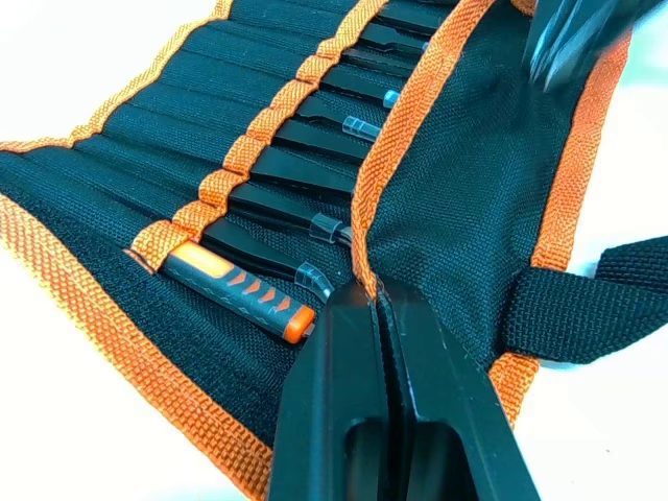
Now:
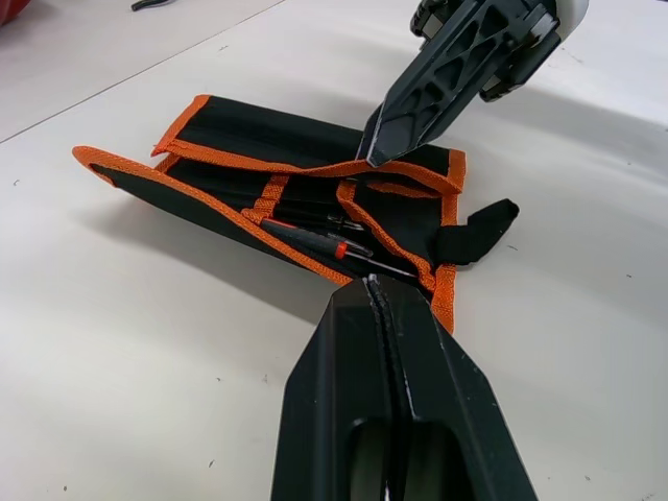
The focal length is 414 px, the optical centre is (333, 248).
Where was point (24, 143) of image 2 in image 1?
out of view
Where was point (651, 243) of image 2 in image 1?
out of view
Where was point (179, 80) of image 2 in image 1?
out of view
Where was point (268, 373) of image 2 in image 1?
hidden
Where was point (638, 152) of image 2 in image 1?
out of view
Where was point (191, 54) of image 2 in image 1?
out of view
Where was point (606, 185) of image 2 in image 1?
out of view
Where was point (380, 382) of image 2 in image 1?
on the gripper
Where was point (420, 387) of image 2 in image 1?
on the gripper
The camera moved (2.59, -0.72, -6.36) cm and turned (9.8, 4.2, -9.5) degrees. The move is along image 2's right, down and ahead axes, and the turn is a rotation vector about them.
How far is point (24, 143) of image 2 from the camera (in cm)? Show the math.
Same point in image 1: out of view, so can't triangulate
Depth ≈ 23.0 cm
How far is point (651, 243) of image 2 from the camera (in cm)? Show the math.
Same point in image 1: out of view, so can't triangulate
Depth ≈ 20.9 cm
